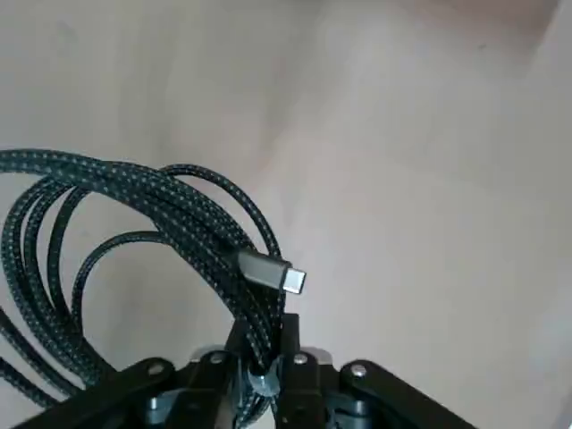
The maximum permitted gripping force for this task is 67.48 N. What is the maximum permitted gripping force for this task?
The maximum permitted gripping force is 67.48 N.
What's the distance to the spot at (24, 130) from the camera position in inches? Reply in plain English.
Approximately 13.5 inches.
Is the spot at (419, 410) nearer to the camera than the spot at (259, 311), or the other way round? Reply in plain English.
I'd say the spot at (419, 410).
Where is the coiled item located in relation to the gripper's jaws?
The coiled item is held between the gripper's jaws.
Tell me the distance between the silver plug at (271, 272) and the spot at (304, 54). [inches] Reply in plain English.
Roughly 10.4 inches.
Determine whether the silver plug at (271, 272) is positioned at a distance of less than 2 inches from the camera. Return a boolean.
False
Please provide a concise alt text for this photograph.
A black robotic gripper holds a coiled, dark braided cable with a metallic connector above a pale surface.
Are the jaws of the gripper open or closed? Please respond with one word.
Closed
